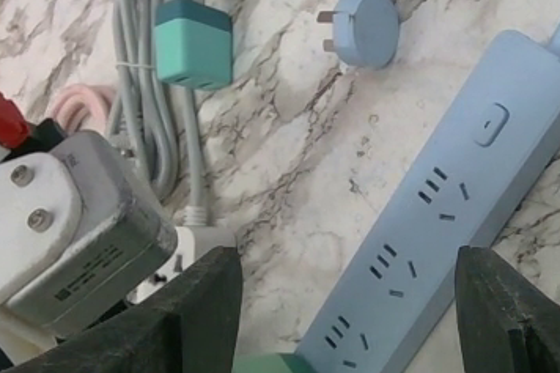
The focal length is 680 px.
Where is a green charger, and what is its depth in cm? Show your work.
Pixel: (192, 27)
Opposite edges: (193, 0), (193, 88)
Span in the image = 88 - 0 = 88 px
Actual span ~ 5.1 cm
Distance = focal length * actual span / span in the image = 680 * 5.1 / 88 = 39.4 cm
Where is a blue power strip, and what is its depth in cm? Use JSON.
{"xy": [521, 103], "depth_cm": 27.9}
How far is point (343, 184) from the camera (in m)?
0.361
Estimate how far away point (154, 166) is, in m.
0.426
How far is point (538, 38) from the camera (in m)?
0.307
